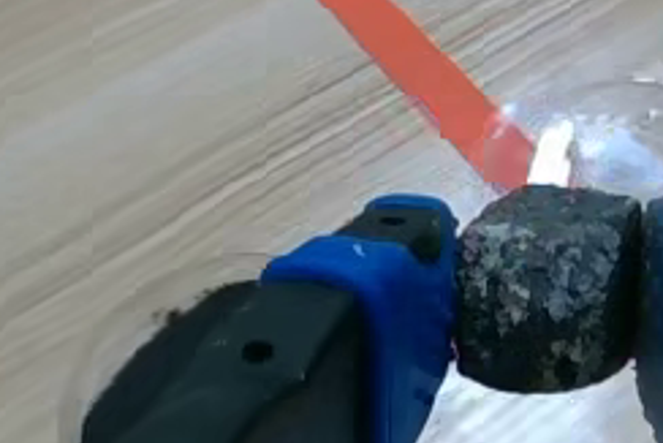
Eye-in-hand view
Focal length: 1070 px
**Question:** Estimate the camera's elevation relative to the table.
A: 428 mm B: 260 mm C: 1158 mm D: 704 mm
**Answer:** B

